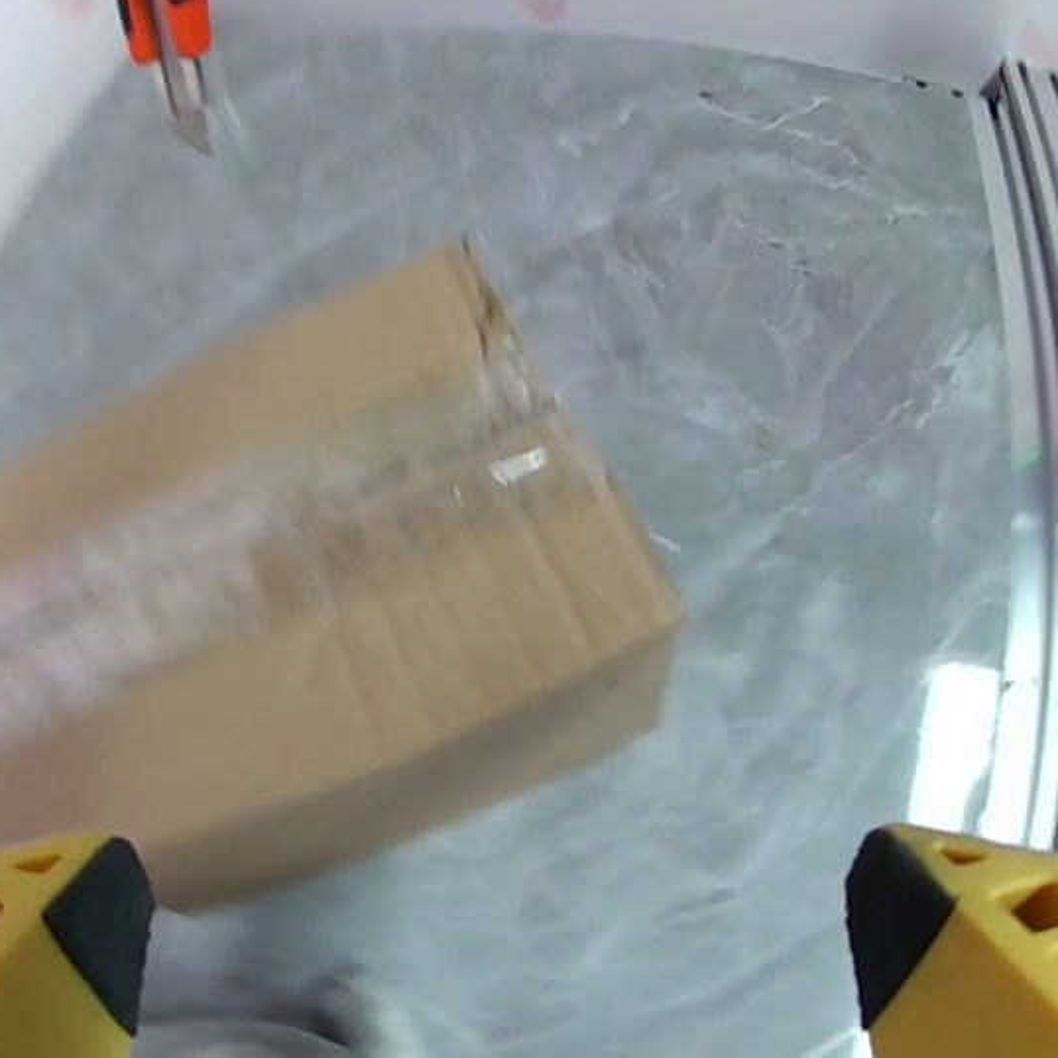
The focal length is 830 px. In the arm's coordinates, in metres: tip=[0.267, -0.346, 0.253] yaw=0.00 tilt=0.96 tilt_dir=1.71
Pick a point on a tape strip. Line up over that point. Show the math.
Tape strip: pixel (327, 492)
Spot straight below the gripper: (627, 869)
Gap right in the image ≈ -0.063 m
Gap up in the image ≈ 0.093 m
Image right, in the arm's axes = (cos(yaw), sin(yaw)) = (cos(0.00), sin(0.00)) = (1.000, 0.000)
Image up, in the arm's axes = (-sin(yaw), cos(yaw)) = (0.000, 1.000)
Move = gap right * image right + gap up * image up = -0.063 * (1.000, 0.000) + 0.093 * (0.000, 1.000) = (-0.063, 0.093) m
Goal = tip + move = (0.267, -0.346) + (-0.063, 0.093) = (0.204, -0.253) m
Length of the move = sqrt((-0.063)^2 + 0.093^2) = 0.112 m
Lined up already (within 0.02 m)? 0.112 >= 0.02, so no
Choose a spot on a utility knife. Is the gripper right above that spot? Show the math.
Utility knife: pixel (176, 22)
Spot straight below the gripper: (627, 869)
Gap right in the image ≈ -0.101 m
Gap up in the image ≈ 0.215 m
Image right, in the arm's axes = (cos(yaw), sin(yaw)) = (cos(0.00), sin(0.00)) = (1.000, 0.000)
Image up, in the arm's axes = (-sin(yaw), cos(yaw)) = (0.000, 1.000)
Move = gap right * image right + gap up * image up = -0.101 * (1.000, 0.000) + 0.215 * (0.000, 1.000) = (-0.101, 0.215) m
Goal = tip + move = (0.267, -0.346) + (-0.101, 0.215) = (0.166, -0.131) m
Length of the move = sqrt((-0.101)^2 + 0.215^2) = 0.238 m
Lined up (within 0.02 m)? 0.238 >= 0.02, so no
